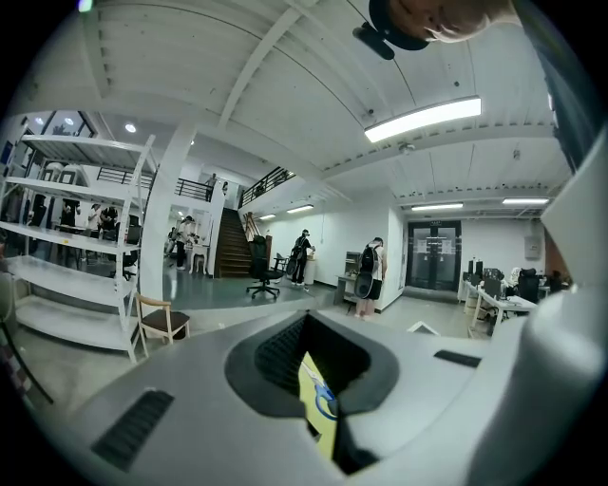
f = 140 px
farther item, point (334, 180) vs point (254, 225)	Point (254, 225)
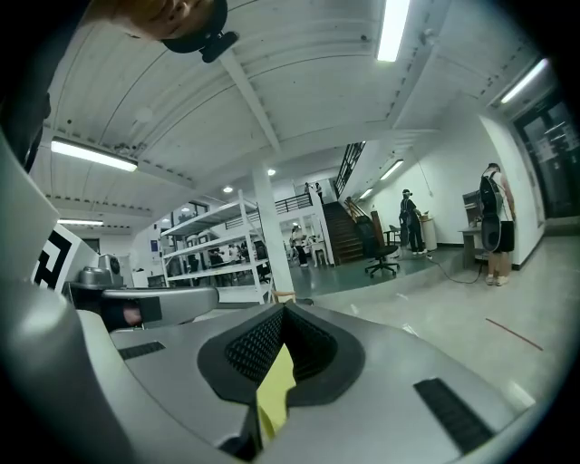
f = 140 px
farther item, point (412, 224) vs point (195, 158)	Point (412, 224)
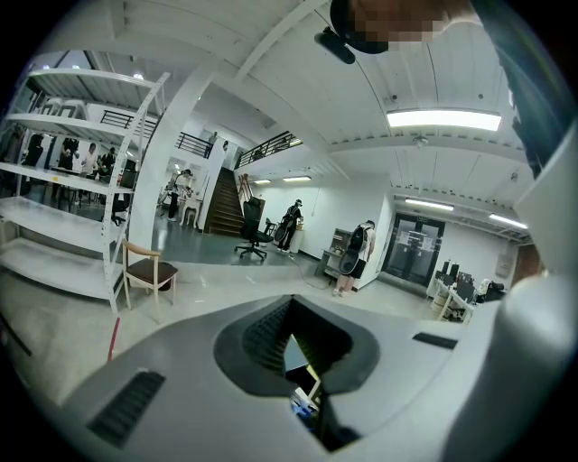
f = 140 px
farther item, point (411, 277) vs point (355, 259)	Point (411, 277)
